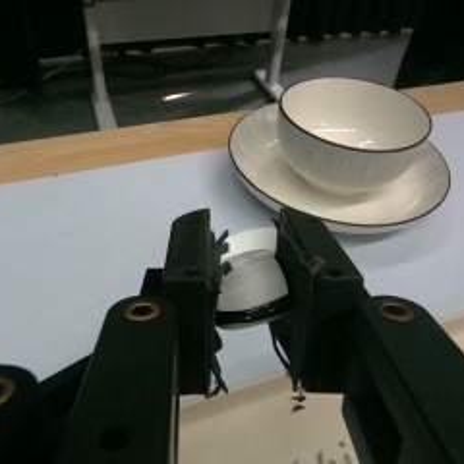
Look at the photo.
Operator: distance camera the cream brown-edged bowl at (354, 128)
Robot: 0.366 m
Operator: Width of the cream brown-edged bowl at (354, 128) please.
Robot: 0.108 m
